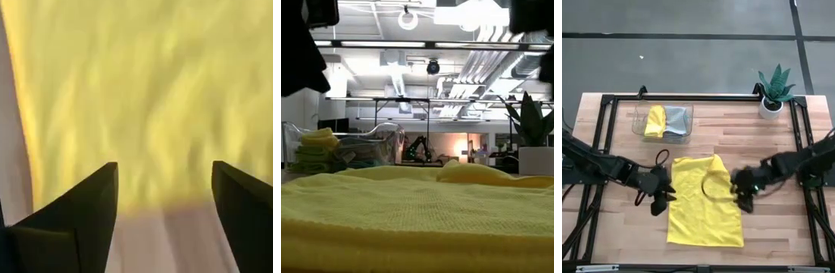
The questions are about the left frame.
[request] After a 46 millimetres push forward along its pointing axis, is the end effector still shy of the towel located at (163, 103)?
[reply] Yes.
